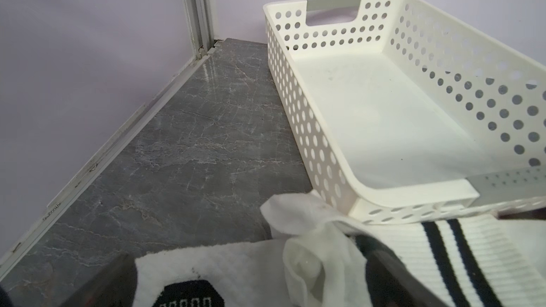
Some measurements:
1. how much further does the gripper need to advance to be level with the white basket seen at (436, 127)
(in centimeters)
Close to 17.9 cm.
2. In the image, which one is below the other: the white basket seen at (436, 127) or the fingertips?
In the image, the fingertips are below the white basket seen at (436, 127).
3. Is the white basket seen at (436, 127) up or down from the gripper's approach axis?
You'd move down.
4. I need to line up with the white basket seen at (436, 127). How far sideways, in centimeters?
About 21.6 cm right.
